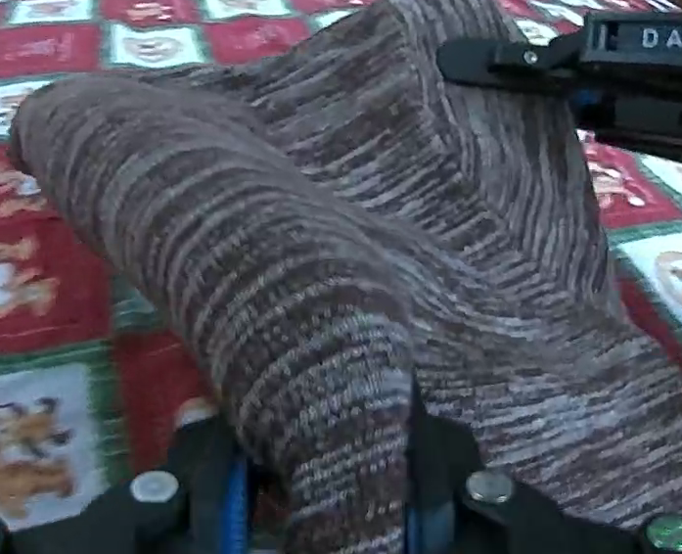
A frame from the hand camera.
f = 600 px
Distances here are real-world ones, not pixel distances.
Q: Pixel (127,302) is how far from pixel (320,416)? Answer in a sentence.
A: Going straight from pixel (320,416) to pixel (127,302) covers 17.8 centimetres.
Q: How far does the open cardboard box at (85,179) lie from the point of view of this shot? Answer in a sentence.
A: This image doesn't seem to have an open cardboard box in it.
